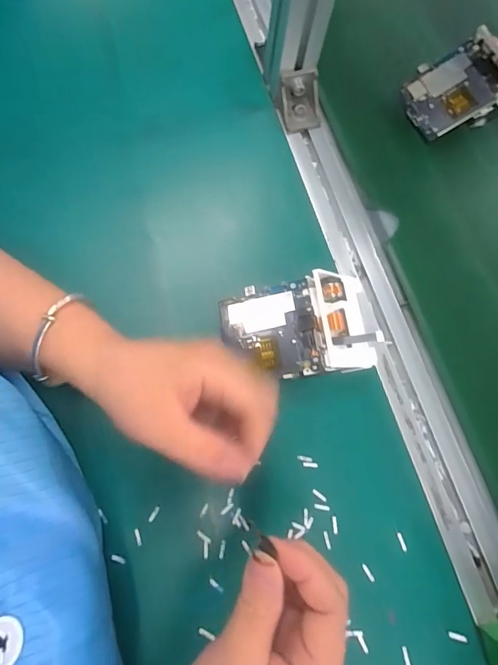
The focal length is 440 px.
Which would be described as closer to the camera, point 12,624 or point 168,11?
point 12,624

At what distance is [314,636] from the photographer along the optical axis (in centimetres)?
23.4

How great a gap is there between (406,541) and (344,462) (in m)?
0.067

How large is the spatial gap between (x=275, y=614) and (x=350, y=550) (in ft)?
0.450

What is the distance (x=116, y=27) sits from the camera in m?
0.623

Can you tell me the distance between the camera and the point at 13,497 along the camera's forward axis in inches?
8.98

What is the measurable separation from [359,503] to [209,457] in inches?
6.46

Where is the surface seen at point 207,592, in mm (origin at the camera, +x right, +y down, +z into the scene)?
(-32, 181, 342)

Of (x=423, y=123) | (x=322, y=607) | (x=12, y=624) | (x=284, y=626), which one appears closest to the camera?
(x=12, y=624)

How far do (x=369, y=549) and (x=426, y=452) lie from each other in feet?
0.276

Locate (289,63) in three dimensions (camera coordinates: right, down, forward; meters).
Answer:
(0.038, -0.252, 0.390)

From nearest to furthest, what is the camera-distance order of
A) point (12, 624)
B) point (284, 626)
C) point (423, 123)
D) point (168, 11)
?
1. point (12, 624)
2. point (284, 626)
3. point (423, 123)
4. point (168, 11)

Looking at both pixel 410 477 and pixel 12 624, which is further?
pixel 410 477

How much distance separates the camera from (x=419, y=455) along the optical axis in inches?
14.56

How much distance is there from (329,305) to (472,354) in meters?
0.303

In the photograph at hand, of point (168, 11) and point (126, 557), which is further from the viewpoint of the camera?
point (168, 11)

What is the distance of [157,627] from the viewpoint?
333mm

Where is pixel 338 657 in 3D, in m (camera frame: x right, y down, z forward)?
(0.039, 0.145, 0.228)

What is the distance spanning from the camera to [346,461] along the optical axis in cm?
36.5

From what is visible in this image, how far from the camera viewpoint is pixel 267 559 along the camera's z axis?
0.238 m

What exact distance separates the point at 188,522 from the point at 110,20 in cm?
69.1

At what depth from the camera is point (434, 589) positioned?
1.166ft

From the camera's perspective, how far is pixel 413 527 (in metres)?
0.361
